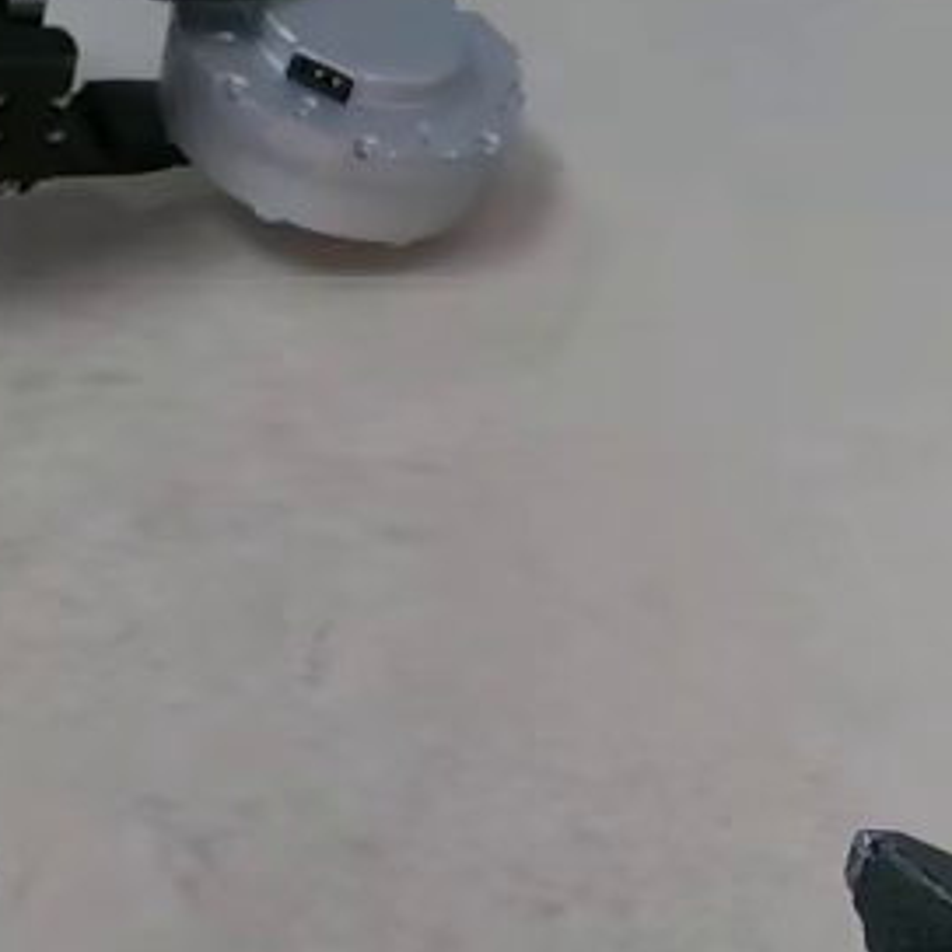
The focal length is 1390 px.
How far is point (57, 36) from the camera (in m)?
0.295
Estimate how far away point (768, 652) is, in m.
0.266
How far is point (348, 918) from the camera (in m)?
0.229
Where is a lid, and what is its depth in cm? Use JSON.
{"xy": [369, 33], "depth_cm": 32.8}
